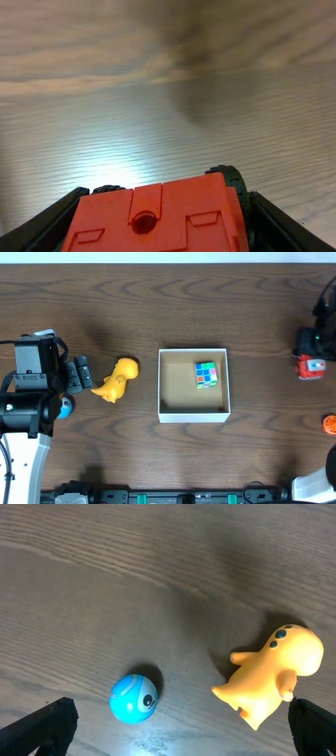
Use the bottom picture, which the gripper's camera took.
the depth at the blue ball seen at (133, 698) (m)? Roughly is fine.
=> 0.26 m
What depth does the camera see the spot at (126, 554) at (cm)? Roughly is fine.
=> 36 cm
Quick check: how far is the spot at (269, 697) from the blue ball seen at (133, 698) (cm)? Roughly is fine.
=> 15 cm
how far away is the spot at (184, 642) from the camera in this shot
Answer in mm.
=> 329 mm
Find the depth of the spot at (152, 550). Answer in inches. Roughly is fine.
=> 14 in
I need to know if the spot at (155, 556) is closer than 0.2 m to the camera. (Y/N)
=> N
